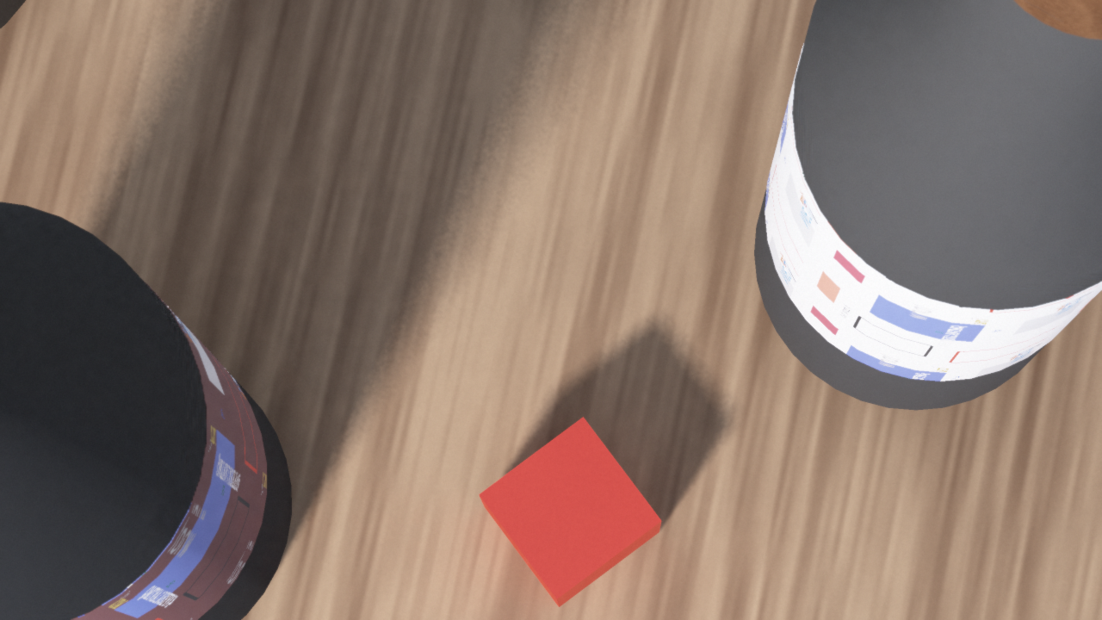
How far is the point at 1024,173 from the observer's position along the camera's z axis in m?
0.375

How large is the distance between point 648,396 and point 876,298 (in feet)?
0.339

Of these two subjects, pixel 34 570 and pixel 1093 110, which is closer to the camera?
pixel 1093 110

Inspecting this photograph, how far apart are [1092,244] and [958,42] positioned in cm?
4.9

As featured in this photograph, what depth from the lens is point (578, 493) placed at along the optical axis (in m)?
0.512

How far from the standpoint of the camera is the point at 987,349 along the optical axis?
1.516ft

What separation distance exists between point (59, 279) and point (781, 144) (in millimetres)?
129

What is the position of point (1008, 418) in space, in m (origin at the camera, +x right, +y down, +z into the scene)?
(0.086, 0.020, 0.536)

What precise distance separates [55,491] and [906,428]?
0.682 ft

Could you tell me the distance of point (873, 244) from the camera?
0.411 m

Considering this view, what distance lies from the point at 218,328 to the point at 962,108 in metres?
0.210

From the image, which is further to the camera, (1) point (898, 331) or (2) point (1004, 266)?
(1) point (898, 331)

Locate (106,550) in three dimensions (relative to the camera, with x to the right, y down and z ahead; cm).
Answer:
(-6.1, 3.3, 39.3)

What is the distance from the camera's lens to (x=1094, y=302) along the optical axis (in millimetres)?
539

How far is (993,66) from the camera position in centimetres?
35.3

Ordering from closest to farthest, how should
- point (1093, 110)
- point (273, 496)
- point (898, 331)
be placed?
point (1093, 110) → point (898, 331) → point (273, 496)

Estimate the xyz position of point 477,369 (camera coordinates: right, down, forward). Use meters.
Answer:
(-0.014, 0.011, 0.539)

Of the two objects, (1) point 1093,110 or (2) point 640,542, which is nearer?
(1) point 1093,110

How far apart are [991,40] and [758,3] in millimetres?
205

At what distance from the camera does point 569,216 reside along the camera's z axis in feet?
1.784

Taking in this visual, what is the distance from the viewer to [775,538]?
53.3 centimetres

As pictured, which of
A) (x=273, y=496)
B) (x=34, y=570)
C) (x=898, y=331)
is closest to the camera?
(x=34, y=570)

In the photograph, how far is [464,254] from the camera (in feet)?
1.781
